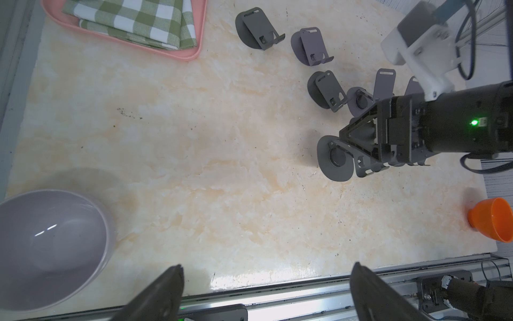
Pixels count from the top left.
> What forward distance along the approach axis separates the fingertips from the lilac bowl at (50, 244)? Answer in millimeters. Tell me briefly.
The lilac bowl at (50, 244) is 101 mm ahead.
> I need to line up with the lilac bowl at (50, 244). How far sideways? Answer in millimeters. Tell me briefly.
Approximately 268 mm to the left.
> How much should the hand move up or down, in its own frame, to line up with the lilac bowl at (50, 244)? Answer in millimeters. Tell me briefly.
Move 91 mm down.
